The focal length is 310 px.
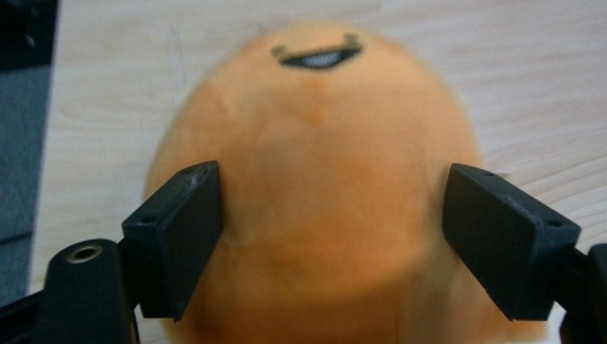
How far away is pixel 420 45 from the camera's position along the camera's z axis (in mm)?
221

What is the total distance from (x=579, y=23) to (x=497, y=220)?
0.252 meters

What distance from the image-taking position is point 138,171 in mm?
178

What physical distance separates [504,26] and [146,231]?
274mm

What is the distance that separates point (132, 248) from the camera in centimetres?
6.6

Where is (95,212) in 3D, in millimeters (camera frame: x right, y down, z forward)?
(-113, 22, 168)

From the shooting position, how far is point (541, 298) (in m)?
0.069

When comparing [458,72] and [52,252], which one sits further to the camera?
[458,72]

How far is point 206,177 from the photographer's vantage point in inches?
3.89

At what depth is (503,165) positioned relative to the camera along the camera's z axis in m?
0.184

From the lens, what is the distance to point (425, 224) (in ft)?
0.381

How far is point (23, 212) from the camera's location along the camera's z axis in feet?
2.525

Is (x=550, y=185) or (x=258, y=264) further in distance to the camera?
(x=550, y=185)

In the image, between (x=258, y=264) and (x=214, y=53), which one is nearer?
(x=258, y=264)

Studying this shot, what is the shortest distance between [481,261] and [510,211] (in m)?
0.018

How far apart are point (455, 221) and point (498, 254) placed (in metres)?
0.023

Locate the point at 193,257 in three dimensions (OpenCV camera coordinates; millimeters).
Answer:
(-29, 23, 83)
